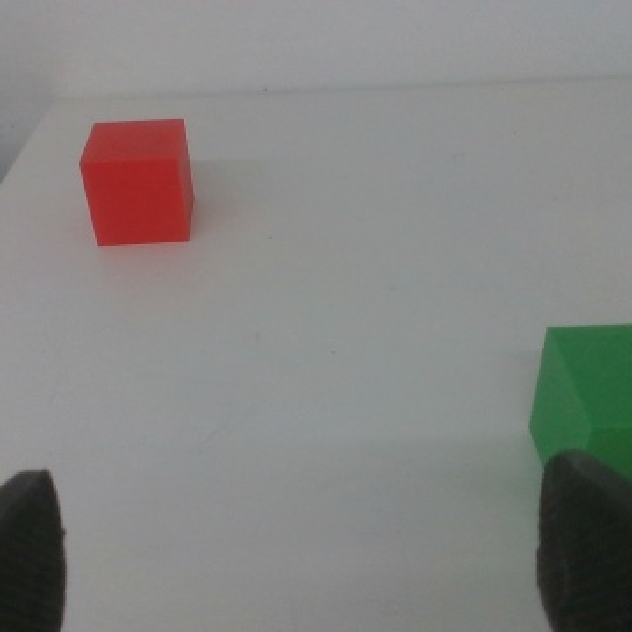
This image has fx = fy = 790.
- Find the distance between the red cube located at (x=134, y=164) and the camera.
- 40.5 cm.
- Does the red cube located at (x=134, y=164) fit in 3 cm of space side to side?
- No.
